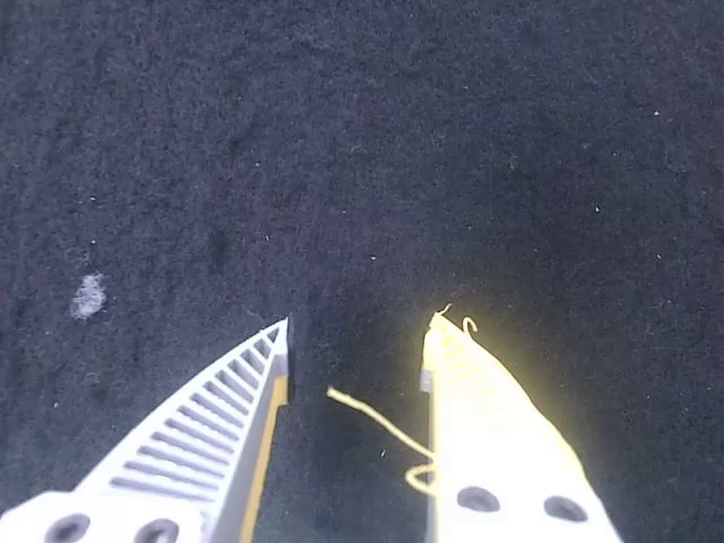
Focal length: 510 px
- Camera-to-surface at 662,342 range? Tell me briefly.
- The depth of the surface at 662,342 is 173 millimetres.
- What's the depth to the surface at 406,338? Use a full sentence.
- The range from the camera to the surface at 406,338 is 164 millimetres.
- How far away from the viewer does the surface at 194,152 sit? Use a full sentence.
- The estimated depth of the surface at 194,152 from the camera is 167 millimetres.
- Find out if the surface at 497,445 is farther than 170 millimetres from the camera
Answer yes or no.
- no
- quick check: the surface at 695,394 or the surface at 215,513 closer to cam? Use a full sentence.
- In this photo, of the surface at 695,394 and the surface at 215,513, the one closer to the camera is the surface at 215,513.
